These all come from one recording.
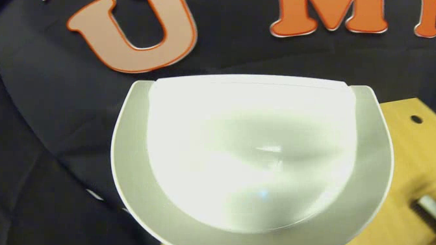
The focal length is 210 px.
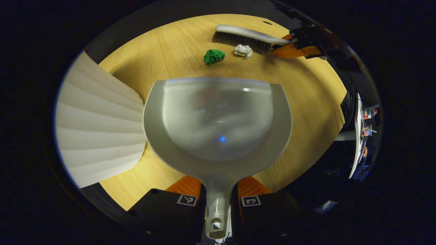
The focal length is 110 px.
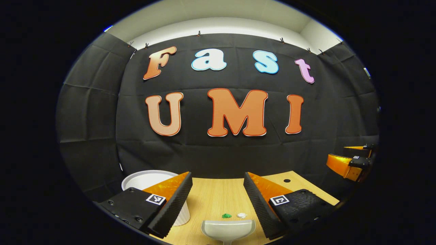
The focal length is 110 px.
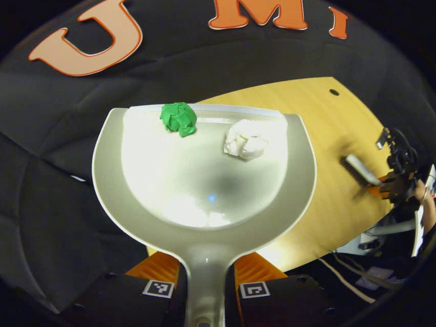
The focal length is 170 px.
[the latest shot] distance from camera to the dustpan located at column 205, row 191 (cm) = 14.5
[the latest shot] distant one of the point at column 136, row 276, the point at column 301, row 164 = point at column 301, row 164
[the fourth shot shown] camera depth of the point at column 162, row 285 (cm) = 5.7
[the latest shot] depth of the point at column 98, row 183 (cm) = 10.5
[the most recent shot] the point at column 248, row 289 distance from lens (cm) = 5.8
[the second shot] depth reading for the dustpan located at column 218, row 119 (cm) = 15.8
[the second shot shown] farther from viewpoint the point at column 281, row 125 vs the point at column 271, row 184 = point at column 271, row 184
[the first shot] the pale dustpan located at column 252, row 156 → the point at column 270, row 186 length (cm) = 2.9
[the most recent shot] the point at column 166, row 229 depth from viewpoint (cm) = 12.1
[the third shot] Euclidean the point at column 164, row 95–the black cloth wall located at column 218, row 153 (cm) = 53.9
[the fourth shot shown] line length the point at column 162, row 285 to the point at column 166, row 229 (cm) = 6.6
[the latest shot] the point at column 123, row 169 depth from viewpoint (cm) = 13.9
